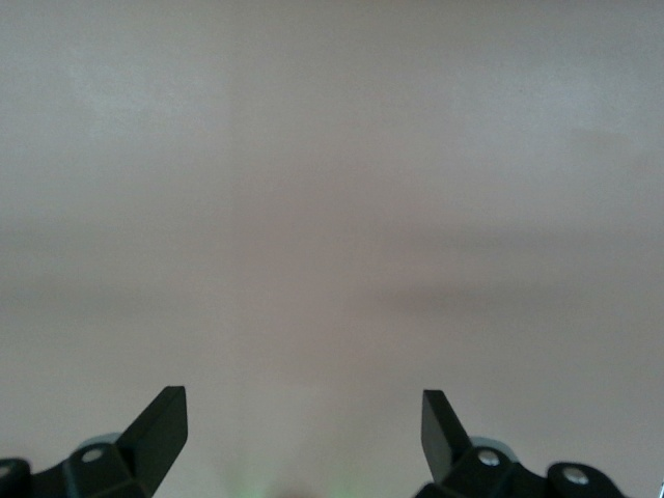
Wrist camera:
(1) Let me know the depth of pixel [564, 205].
Solution: Depth: 57.2cm.
(2) i need the depth for pixel [581, 388]
Solution: 64.4cm, roughly.
(3) What's the z-distance of pixel [251, 380] from the camera?
Solution: Approximately 61.8cm.
